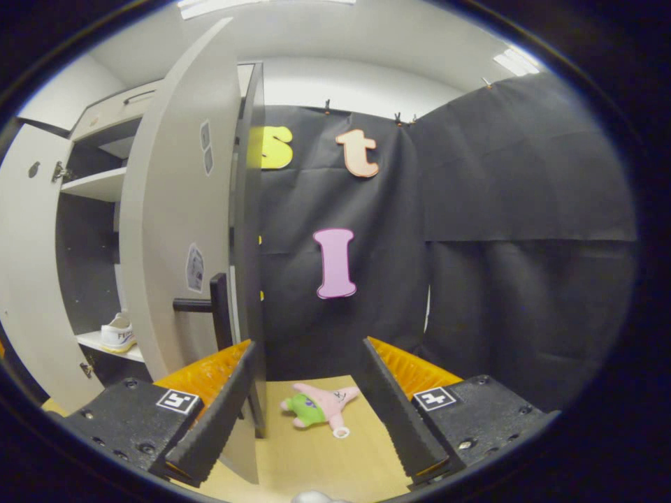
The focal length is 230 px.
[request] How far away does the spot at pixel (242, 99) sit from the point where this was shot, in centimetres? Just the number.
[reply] 30.3
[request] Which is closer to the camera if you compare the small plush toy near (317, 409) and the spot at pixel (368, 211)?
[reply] small plush toy near (317, 409)
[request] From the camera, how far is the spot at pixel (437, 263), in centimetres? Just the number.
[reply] 91.1
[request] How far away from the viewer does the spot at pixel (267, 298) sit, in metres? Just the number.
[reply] 0.870
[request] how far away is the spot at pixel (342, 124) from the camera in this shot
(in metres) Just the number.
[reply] 0.924
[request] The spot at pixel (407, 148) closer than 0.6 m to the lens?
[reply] No
